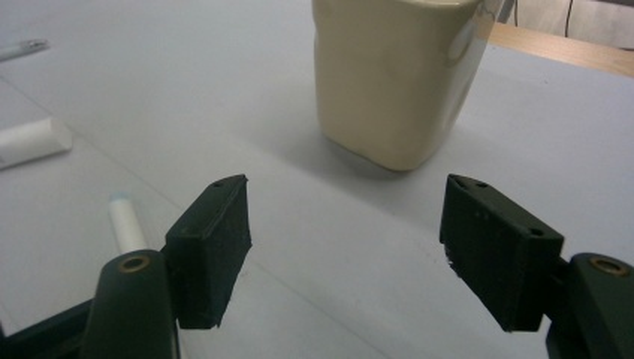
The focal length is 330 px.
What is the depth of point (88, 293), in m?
0.167
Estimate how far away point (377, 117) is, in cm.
18.1
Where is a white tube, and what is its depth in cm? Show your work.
Pixel: (130, 241)
Opposite edges: (114, 227), (136, 218)
Size in the image = sqrt((136 - 114)**2 + (227 - 218)**2) = 24 px
Actual size ~ 1.3 cm
Distance from the camera = focal length * actual size / size in the image = 330 * 1.3 / 24 = 17.9 cm
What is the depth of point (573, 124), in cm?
23.6
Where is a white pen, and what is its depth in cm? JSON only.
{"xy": [29, 47], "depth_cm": 34.6}
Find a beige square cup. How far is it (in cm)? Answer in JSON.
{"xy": [399, 48], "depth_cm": 14.7}
